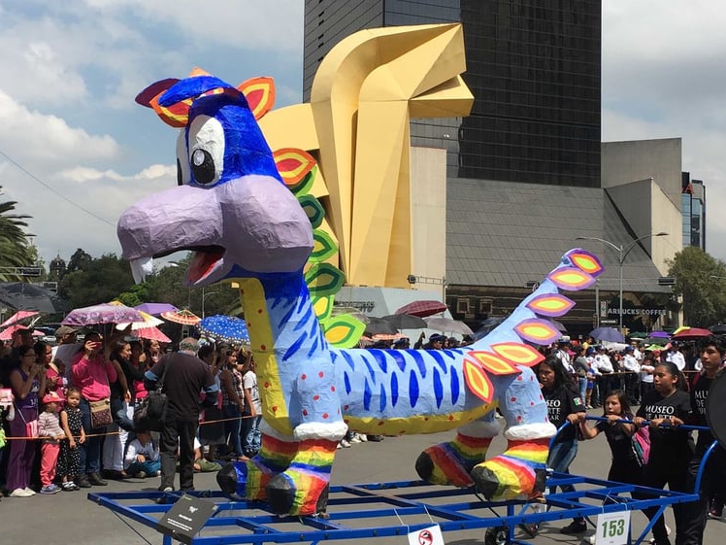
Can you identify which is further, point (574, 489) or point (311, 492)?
point (574, 489)

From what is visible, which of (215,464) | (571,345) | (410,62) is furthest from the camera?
(410,62)

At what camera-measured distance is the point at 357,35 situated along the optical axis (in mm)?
30682

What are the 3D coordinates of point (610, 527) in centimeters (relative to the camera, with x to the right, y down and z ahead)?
(148, 152, 499)

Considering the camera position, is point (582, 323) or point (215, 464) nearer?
point (215, 464)

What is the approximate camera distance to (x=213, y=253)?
4.75 meters

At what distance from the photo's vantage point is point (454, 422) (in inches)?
211

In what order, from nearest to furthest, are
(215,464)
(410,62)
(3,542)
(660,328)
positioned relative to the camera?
1. (3,542)
2. (215,464)
3. (410,62)
4. (660,328)

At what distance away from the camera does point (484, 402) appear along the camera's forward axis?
5.46 m

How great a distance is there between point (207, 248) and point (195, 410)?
416cm

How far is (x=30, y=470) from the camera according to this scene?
9305 mm

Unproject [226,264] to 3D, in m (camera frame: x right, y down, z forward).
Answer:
(-0.76, -0.04, 4.68)

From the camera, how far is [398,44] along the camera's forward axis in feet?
99.7

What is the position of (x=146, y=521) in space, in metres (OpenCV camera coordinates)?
(-1.02, 1.16, 3.96)

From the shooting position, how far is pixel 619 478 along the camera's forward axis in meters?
7.01

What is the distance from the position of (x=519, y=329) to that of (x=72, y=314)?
9041 mm

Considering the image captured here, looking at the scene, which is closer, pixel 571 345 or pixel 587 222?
pixel 571 345

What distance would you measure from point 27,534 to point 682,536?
17.8 ft

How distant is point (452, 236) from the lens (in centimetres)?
6300

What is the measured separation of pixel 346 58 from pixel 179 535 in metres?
28.1

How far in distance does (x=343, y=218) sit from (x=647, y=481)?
25060 mm

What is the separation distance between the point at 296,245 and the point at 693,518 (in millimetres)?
3479

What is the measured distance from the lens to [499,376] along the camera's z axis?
5529mm
